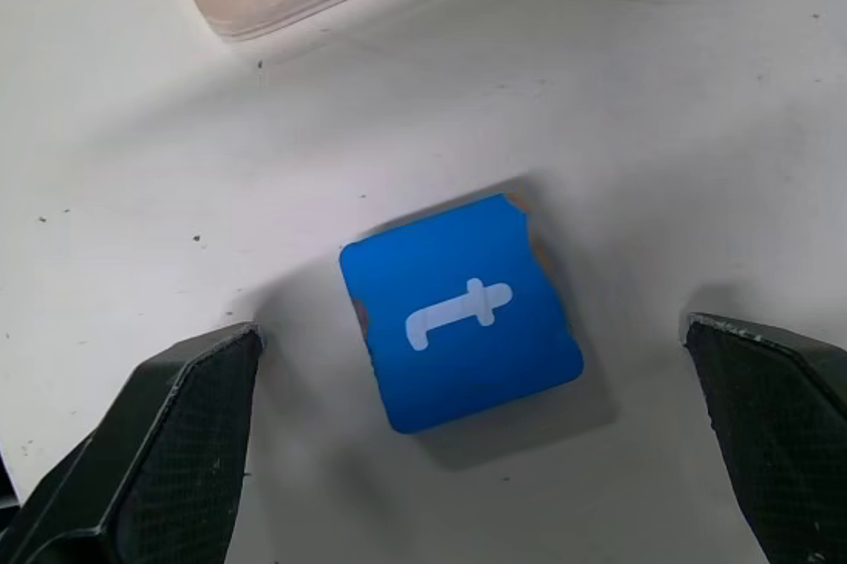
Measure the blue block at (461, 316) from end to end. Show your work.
Actual span ≈ 3.1 cm
Edge pixels: (428, 217), (491, 406)
Apparent span = √((491 - 428)² + (406 - 217)²) = 199 px
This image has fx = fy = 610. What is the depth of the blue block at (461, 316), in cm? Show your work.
Distance from the camera = focal length · actual span / apparent span = 610 · 3.1 / 199 = 9.5 cm
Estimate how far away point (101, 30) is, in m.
0.114
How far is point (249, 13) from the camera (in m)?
0.110
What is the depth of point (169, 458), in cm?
6.7
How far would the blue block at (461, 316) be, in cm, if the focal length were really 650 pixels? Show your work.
Distance from the camera = focal length · actual span / apparent span = 650 · 3.1 / 199 = 10.1 cm
